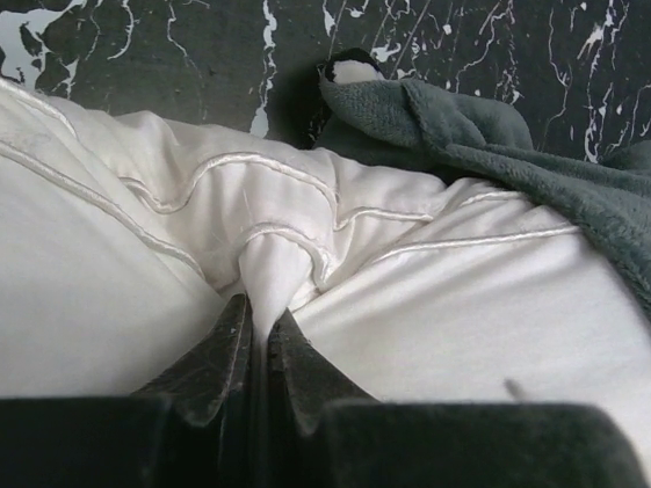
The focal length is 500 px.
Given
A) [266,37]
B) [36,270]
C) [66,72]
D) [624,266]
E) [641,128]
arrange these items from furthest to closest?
1. [641,128]
2. [266,37]
3. [66,72]
4. [624,266]
5. [36,270]

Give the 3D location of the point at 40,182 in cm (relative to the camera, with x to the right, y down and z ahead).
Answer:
(-9.5, -2.1, 15.7)

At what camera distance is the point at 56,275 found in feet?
0.509

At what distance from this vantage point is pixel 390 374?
6.09 inches

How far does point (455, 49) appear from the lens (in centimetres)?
34.9

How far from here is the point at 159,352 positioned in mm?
156

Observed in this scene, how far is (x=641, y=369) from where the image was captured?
175 millimetres

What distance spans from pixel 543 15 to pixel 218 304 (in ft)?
1.146

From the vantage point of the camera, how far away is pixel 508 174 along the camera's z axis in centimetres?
19.8

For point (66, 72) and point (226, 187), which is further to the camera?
point (66, 72)

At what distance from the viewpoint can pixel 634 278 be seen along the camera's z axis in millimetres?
181

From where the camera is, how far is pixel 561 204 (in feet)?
0.624

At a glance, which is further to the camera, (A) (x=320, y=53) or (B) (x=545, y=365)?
(A) (x=320, y=53)

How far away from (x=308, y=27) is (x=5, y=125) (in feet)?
0.621

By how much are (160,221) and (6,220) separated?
5.0cm

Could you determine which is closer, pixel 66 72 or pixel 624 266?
pixel 624 266

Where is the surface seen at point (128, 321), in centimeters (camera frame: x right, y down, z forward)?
(-6.4, 2.5, 15.7)

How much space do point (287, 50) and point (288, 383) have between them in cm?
24.6

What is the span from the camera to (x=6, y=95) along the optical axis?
0.524 ft

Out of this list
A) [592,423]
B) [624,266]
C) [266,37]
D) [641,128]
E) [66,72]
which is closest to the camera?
[592,423]

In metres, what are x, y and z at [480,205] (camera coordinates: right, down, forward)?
(0.055, -0.014, 0.188)

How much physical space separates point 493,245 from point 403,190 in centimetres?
3.6

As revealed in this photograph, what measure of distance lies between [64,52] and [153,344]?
164 mm
